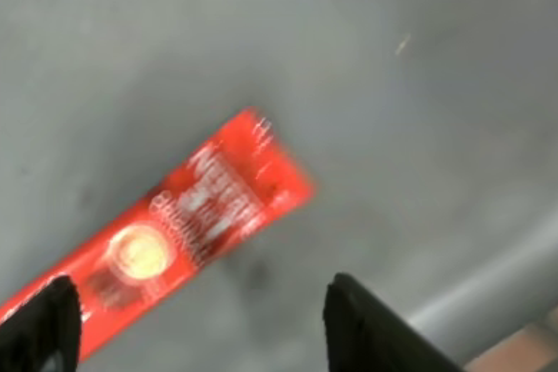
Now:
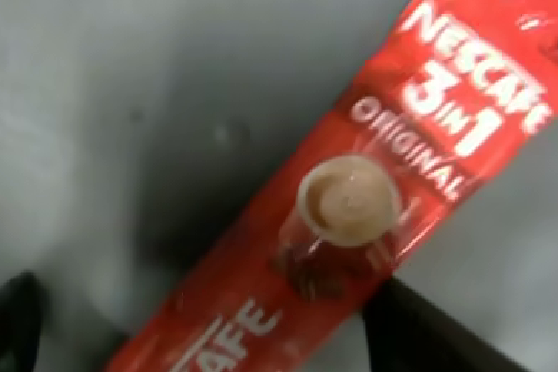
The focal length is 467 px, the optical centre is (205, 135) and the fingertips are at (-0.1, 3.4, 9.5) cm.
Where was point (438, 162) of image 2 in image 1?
[194, 239]
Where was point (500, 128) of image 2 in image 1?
[230, 226]
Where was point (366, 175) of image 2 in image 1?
[152, 238]
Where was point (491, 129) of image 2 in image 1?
[226, 226]
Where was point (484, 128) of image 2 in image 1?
[222, 225]
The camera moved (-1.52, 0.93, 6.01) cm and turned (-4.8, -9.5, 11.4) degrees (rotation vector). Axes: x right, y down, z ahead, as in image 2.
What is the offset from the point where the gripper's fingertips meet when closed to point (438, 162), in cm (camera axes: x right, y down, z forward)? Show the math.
In image 1: (194, 239)
Lens distortion: small
Corrected for the turn = (194, 239) rotated by (4.8, 9.5, -11.4) degrees = (288, 192)
Shift in x = 288 − 438 = -150 px
Pixels from centre = 288 − 205 = 83 px
Depth = (focal length × move right − pixels from centre × move ahead) ÷ shift = (467 × (-1.52) − 83 × 6.01) ÷ (-150) = (-709.84 − 498.83) ÷ (-150) = -1208.67 ÷ (-150) = 8.1 cm
Right of the camera = (x − centre x) × depth ÷ focal length = (438 − 205) × 8.1 ÷ 467 = 4.0 cm
Down from the camera = (y − centre y) × depth ÷ focal length = (162 − 135) × 8.1 ÷ 467 = 0.5 cm
From the fingertips = (right, down, depth) − fingertips = (4.0, 0.5, 8.1) − (-0.1, 3.4, 9.5) = (4.1, -2.9, -1.4) cm
Between the fingers? no
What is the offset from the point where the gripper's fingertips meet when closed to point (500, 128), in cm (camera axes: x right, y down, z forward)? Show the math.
In image 1: (230, 226)
Lens distortion: small
Corrected for the turn = (230, 226) rotated by (4.8, 9.5, -11.4) degrees = (322, 173)
Shift in x = 322 − 500 = -178 px
Pixels from centre = 322 − 205 = 117 px
Depth = (focal length × move right − pixels from centre × move ahead) ÷ shift = (467 × (-1.52) − 117 × 6.01) ÷ (-178) = (-709.84 − 703.17) ÷ (-178) = -1413.01 ÷ (-178) = 7.9 cm
Right of the camera = (x − centre x) × depth ÷ focal length = (500 − 205) × 7.9 ÷ 467 = 5.0 cm
Down from the camera = (y − centre y) × depth ÷ focal length = (128 − 135) × 7.9 ÷ 467 = -0.1 cm
From the fingertips = (right, down, depth) − fingertips = (5.0, -0.1, 7.9) − (-0.1, 3.4, 9.5) = (5.1, -3.5, -1.6) cm
Between the fingers? no
